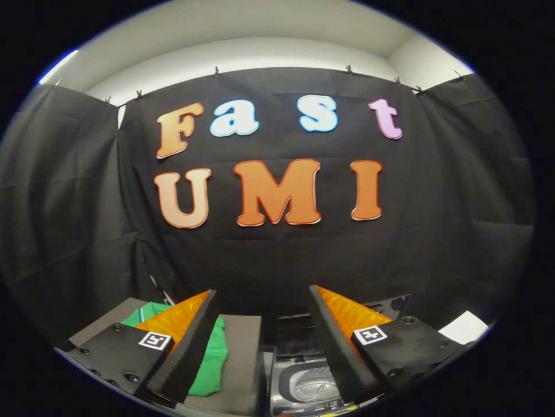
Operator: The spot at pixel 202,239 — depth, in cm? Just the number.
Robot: 83.6
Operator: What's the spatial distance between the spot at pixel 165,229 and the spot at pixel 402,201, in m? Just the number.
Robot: 1.266
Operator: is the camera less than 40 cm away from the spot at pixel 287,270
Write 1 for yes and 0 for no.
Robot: 0
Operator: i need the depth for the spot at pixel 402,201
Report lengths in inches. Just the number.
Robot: 33.3
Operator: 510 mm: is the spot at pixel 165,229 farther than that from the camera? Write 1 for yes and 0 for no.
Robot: 1
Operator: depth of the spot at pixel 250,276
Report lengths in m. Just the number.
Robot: 0.857
